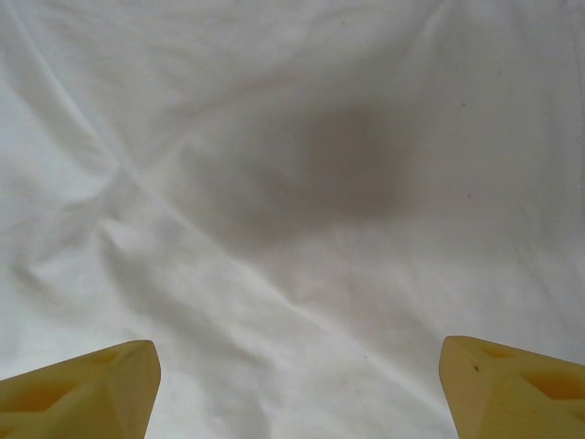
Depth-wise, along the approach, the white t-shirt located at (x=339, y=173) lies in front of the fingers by 99 mm.
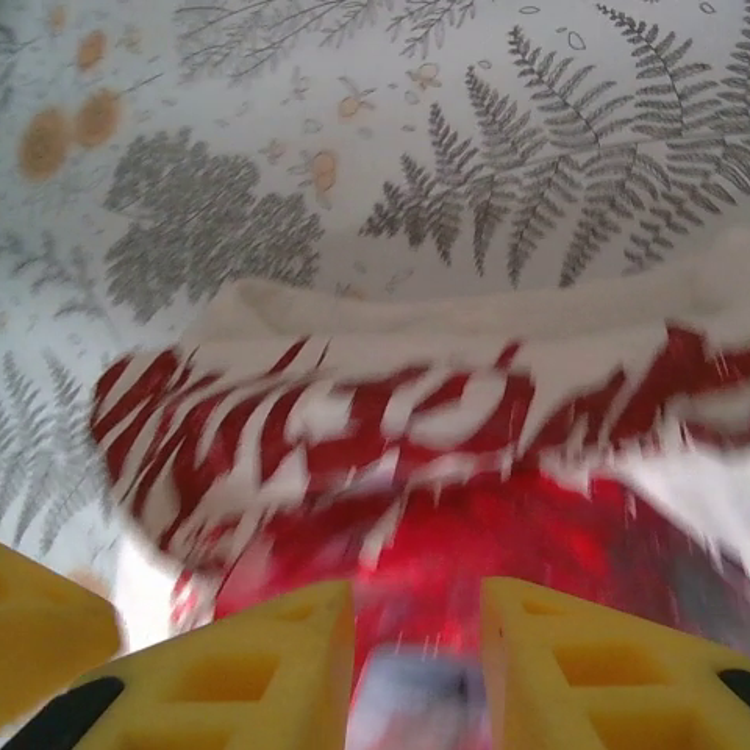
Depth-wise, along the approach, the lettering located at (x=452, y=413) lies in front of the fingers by 61 mm.
